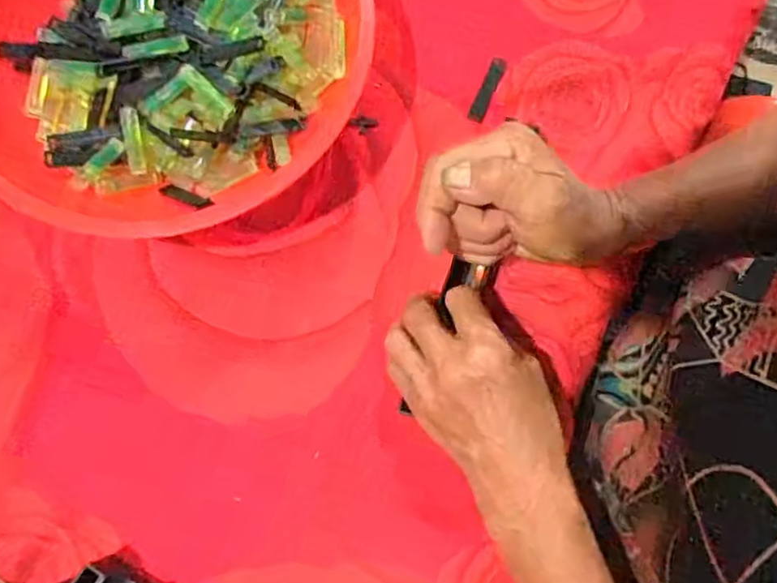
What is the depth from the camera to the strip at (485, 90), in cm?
42.5
